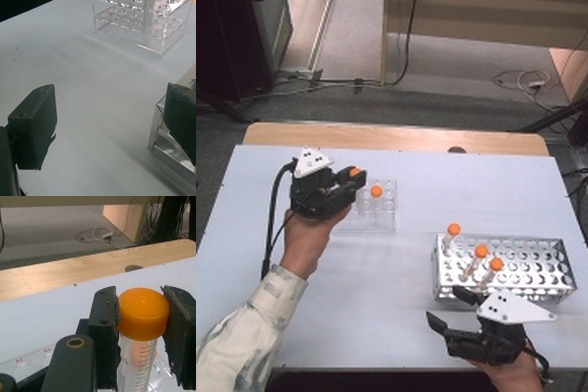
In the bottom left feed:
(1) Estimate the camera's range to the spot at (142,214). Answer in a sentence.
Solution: The camera is 1765 mm from the spot at (142,214).
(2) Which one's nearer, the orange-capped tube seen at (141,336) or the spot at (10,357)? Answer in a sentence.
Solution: The orange-capped tube seen at (141,336) is nearer.
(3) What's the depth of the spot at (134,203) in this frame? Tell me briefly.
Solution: Roughly 1690 mm from the viewpoint.
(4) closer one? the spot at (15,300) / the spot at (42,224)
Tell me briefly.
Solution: The spot at (15,300), by the look of it.
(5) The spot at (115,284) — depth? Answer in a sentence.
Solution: That's 408 mm.
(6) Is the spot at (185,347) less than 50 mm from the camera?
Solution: no
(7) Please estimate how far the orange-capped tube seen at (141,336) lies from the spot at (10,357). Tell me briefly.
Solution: Close to 224 mm.
